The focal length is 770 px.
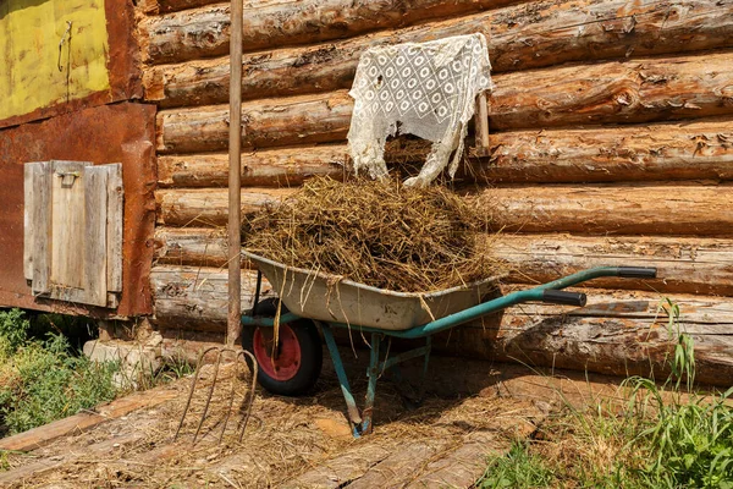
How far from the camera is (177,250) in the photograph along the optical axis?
5.72 meters

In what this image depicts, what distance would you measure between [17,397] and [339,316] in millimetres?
3149

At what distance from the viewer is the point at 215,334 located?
5.62m

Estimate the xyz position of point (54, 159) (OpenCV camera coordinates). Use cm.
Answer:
(-252, -69, 625)

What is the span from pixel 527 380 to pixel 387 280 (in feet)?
3.75

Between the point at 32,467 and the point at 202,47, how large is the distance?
324 centimetres

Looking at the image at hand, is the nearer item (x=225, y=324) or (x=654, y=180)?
(x=654, y=180)

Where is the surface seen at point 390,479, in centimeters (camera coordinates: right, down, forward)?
(9, 93, 306)

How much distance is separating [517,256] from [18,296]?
14.9 feet

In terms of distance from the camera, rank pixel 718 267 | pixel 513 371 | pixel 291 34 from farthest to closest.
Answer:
pixel 291 34 → pixel 513 371 → pixel 718 267

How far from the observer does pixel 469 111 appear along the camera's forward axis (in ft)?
13.1

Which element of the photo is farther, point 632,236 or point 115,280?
point 115,280

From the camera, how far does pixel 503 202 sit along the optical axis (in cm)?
416

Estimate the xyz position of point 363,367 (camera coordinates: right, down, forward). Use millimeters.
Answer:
(-19, 750, 4723)

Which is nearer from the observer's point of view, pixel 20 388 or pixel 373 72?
pixel 373 72

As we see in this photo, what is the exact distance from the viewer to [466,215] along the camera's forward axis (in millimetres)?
3879

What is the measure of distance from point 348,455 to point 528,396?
1.16 m

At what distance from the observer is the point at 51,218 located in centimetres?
614

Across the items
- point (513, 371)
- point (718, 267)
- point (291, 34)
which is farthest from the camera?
point (291, 34)

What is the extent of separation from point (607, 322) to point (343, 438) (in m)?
1.41

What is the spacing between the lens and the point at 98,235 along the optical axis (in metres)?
5.81

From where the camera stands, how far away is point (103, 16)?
233 inches

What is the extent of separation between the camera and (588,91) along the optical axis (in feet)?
12.7
